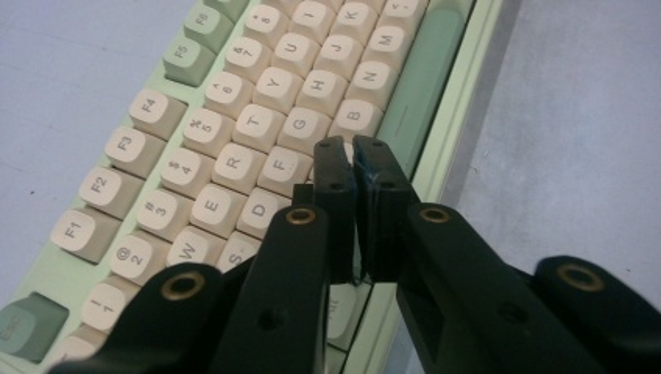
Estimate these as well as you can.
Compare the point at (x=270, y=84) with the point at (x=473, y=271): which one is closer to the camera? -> point at (x=473, y=271)
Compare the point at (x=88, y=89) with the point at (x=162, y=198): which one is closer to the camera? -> point at (x=162, y=198)
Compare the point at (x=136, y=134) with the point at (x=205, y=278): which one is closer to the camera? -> point at (x=205, y=278)
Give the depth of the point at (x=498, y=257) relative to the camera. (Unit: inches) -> 2.5
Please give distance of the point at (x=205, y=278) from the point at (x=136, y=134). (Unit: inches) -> 4.0
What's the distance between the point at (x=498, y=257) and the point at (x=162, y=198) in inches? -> 4.6
